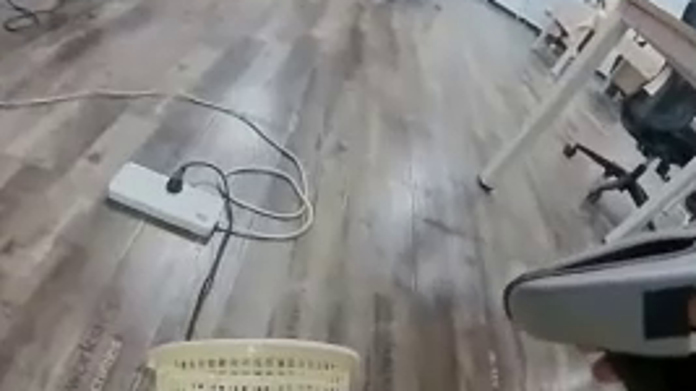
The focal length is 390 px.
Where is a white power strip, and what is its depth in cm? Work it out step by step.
Pixel: (194, 212)
Endpoints: (112, 178), (222, 220)
Size in pixels = sqrt((222 - 112)^2 + (220 - 178)^2) = 118 px
Physical size: about 23.6 cm
Depth = focal length * physical size / size in pixels = 390 * 23.6 / 118 = 78.0 cm
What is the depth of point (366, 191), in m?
1.026
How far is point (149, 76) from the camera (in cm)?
101.2
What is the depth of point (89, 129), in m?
0.811
